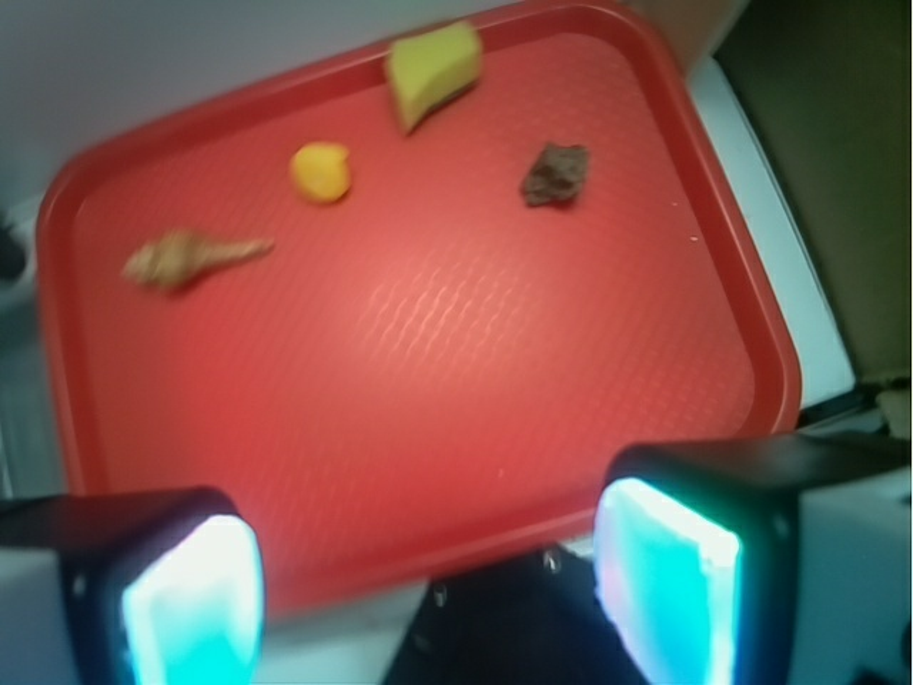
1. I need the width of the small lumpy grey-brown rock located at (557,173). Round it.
That'd be about 3 cm.
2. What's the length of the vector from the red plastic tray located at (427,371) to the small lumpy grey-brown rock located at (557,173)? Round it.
Close to 13 cm.
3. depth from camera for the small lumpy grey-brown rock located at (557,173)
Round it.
I'd say 25 cm.
